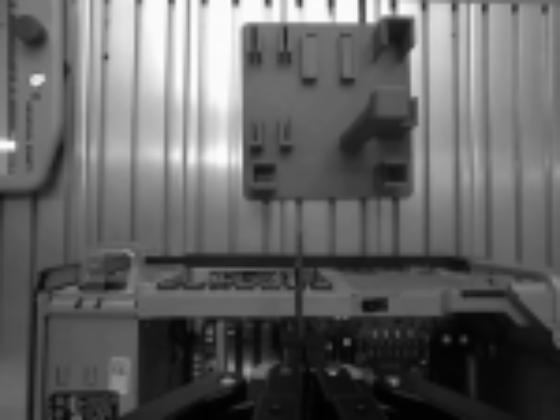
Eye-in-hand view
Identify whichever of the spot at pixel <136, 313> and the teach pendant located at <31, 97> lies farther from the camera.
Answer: The teach pendant located at <31, 97>
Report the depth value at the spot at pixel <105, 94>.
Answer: 16.6 inches
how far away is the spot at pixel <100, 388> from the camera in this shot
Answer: 9.8 inches
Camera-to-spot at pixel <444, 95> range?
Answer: 17.2 inches
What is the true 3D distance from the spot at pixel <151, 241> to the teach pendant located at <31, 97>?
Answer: 8.2 inches
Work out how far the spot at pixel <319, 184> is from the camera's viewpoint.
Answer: 16.5 inches
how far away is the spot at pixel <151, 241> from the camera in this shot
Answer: 16.4 inches
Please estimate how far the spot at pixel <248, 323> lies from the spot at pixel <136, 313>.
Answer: 6.9 inches
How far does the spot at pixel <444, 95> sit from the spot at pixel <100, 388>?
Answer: 18.8 inches
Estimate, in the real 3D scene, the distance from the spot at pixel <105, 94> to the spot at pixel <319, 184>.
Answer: 11.2 inches
